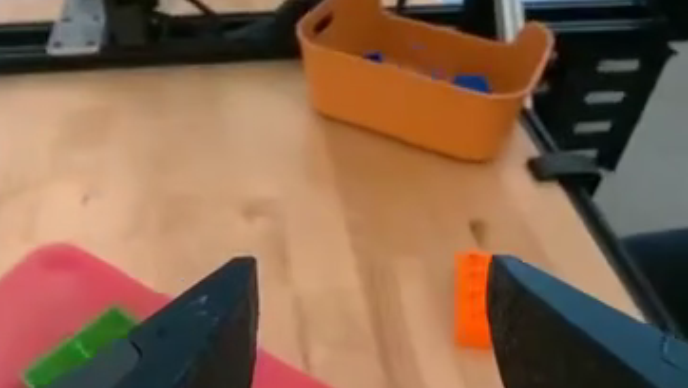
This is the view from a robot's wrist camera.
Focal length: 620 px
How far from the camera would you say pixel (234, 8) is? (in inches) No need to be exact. I'd estimate 28 in.
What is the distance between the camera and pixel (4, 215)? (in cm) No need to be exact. The camera is 45 cm from pixel (4, 215).
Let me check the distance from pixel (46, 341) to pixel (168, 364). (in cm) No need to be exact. About 35 cm, straight-line.
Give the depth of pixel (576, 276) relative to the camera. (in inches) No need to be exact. Depth: 18 in.
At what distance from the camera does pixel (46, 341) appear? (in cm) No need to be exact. Looks like 37 cm.
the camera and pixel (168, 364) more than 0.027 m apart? yes
